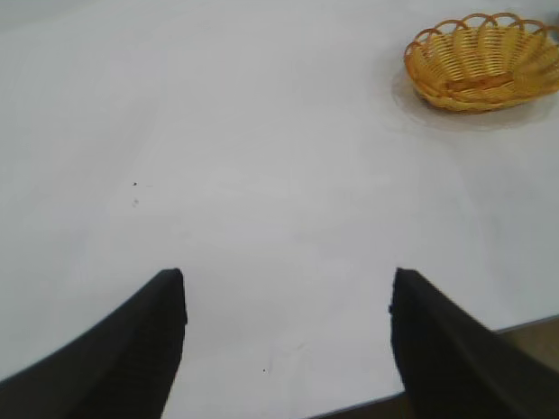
Query: I need to know: is the spot at pixel (467, 357) nearer the camera than the spot at pixel (206, 207) is? Write 1 for yes and 0 for no.
Result: 1
Query: I need to know: is the spot at pixel (109, 150) nearer the camera than the spot at pixel (549, 263) is? Write 1 for yes and 0 for no.
Result: 0
Query: does the camera sit more than 70 cm from the spot at pixel (178, 241)
Write 1 for yes and 0 for no.
Result: 0
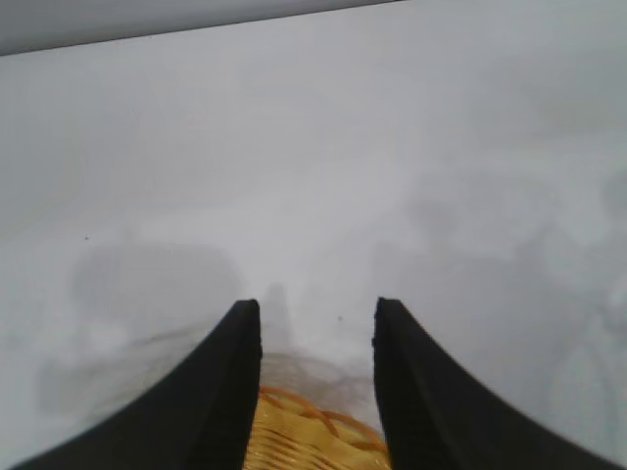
Query: I need to know: is the spot at pixel (591, 221) nearer the camera than the spot at pixel (384, 399) is? Write 1 for yes and 0 for no.
Result: 0
Query: I need to know: is the spot at pixel (288, 121) nearer the camera than the spot at pixel (556, 313) is? Write 1 for yes and 0 for no.
Result: 0
Query: does the camera sit more than 20 cm from the spot at pixel (428, 433)
Write 1 for yes and 0 for no.
Result: 0
